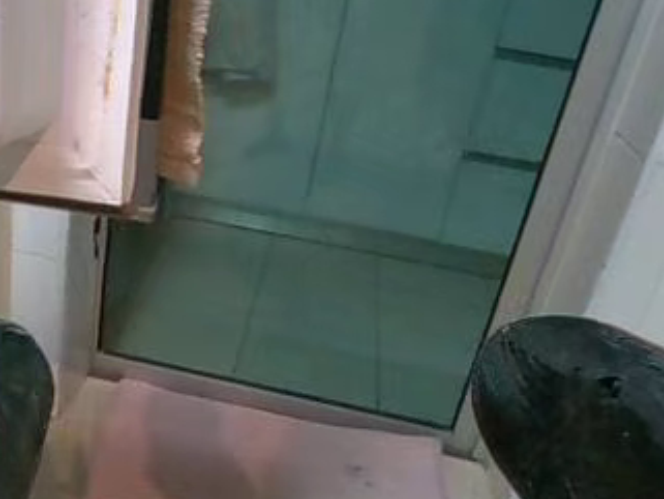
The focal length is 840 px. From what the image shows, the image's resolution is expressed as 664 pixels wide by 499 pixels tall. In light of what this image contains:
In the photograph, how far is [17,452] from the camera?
8.6 centimetres

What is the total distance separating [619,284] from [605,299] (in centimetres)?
2.5

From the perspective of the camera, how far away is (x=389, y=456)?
4.134ft

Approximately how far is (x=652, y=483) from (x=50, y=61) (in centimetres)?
32.0

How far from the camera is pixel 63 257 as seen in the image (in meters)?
1.059

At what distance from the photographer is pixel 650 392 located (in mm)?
81

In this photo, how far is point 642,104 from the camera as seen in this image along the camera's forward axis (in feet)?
3.322

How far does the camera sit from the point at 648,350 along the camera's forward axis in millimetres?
90

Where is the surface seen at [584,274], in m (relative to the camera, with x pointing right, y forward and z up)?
(0.306, 1.094, -0.032)

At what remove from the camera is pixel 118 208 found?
1.303 ft

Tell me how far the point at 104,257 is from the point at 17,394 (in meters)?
1.192

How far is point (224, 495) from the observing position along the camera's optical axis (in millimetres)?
1125

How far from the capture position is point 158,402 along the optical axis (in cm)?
126.3

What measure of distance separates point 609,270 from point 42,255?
0.696 metres

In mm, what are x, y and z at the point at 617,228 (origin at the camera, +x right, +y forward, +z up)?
(325, 1034, 22)

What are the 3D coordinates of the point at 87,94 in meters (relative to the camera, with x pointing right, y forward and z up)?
(-0.108, 0.364, 0.069)
